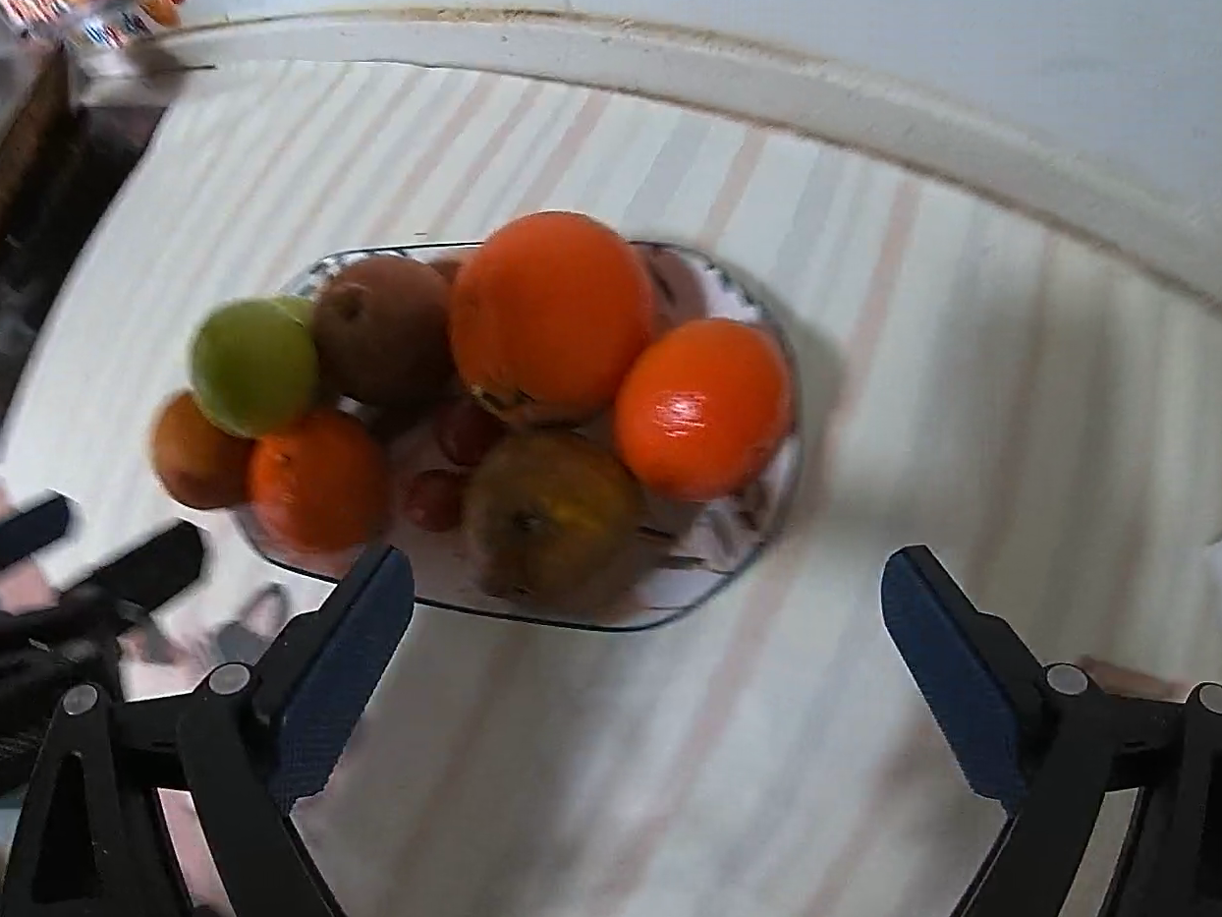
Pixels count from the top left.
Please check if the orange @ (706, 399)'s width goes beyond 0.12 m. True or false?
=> False.
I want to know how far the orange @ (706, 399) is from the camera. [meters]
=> 0.184
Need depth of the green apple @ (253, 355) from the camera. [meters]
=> 0.182
